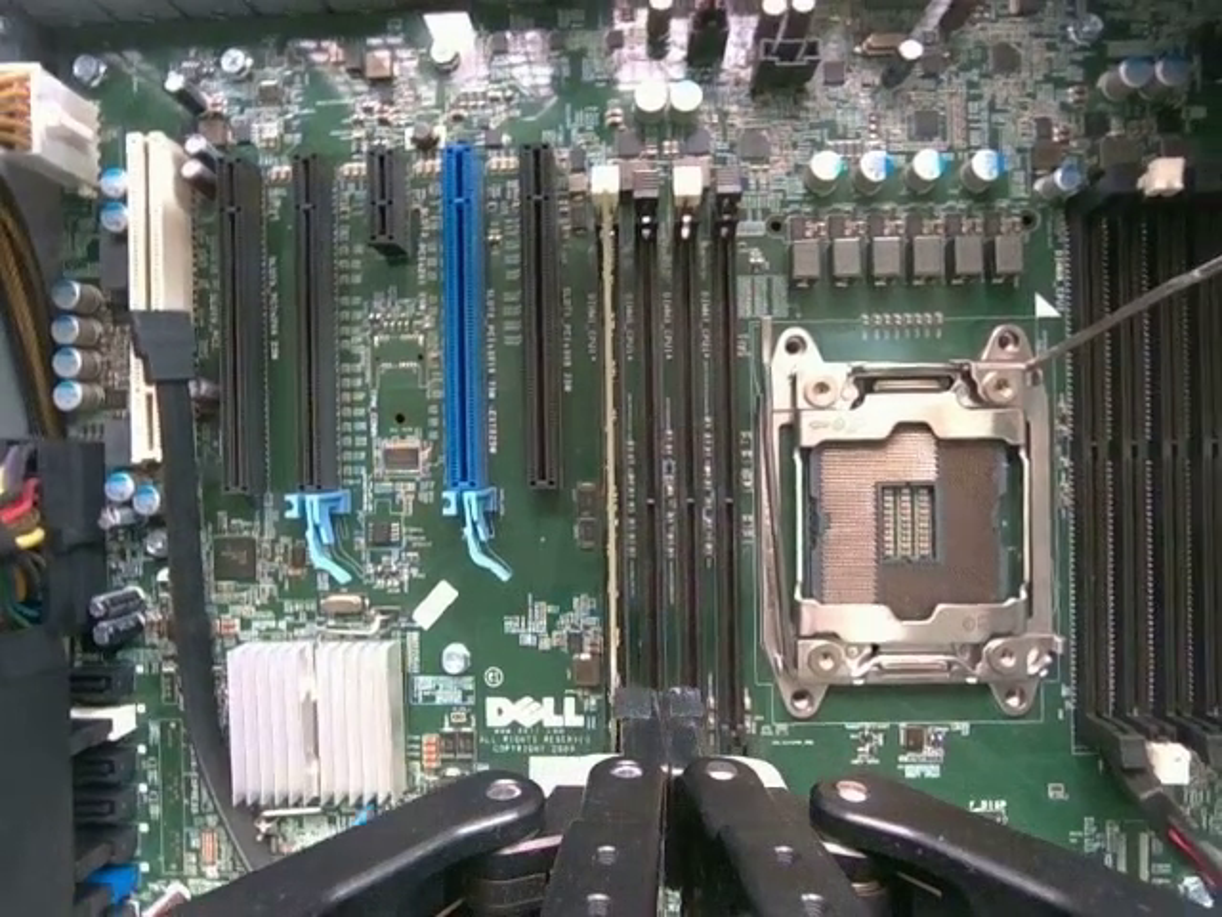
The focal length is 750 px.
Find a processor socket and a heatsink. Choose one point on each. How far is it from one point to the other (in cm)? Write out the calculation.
Processor socket: at (905, 486), depth: about 19.7 cm
Heatsink: at (316, 707), depth: about 19.7 cm
Gap across the image: about 16.5 cm
Depth gap = 19.7 - 19.7 = 0.0 cm
Distance = sqrt(gap across the image^2 + depth gap^2) = sqrt(16.5^2 + 0.0^2) = 16.5 cm
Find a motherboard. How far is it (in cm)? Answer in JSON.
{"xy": [464, 516], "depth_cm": 20.3}
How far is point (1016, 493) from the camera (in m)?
0.20
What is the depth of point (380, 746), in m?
0.20
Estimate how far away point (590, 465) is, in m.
0.20
